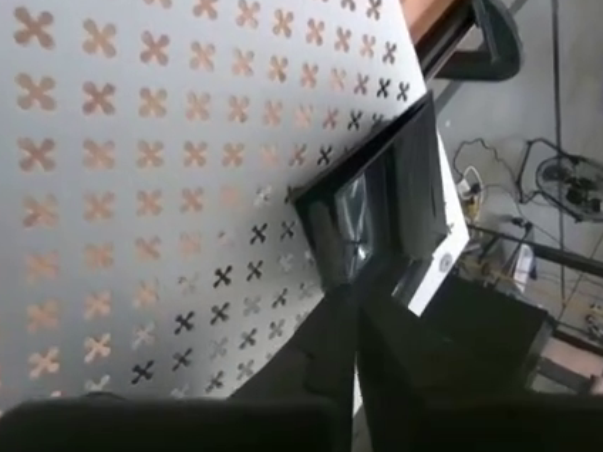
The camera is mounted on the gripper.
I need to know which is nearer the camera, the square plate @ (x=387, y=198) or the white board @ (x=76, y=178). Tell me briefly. The white board is in front.
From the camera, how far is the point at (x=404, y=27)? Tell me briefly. About 15.2 cm from the camera.
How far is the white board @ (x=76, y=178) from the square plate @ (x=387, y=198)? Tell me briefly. About 9.4 cm apart.
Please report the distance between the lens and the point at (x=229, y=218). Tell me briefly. I'd estimate 12.4 cm.
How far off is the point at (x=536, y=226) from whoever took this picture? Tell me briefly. About 310.1 cm.
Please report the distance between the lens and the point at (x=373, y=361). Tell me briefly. 8.5 cm, roughly.
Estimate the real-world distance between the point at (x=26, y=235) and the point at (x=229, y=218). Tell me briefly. approx 4.8 cm
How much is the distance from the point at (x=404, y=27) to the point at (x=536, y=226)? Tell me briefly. Somewhere around 334.3 cm.
